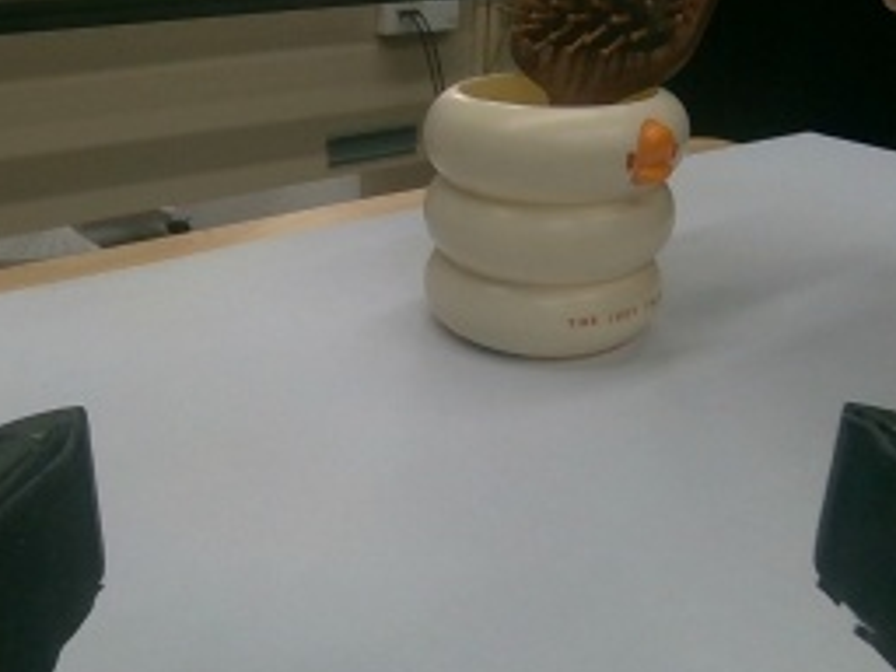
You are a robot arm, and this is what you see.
Q: narrower than 20 centimeters, the cream holder? (Y/N)
A: Y
Q: In this picture, how far from the camera is the cream holder in centimetres?
A: 27.2 centimeters
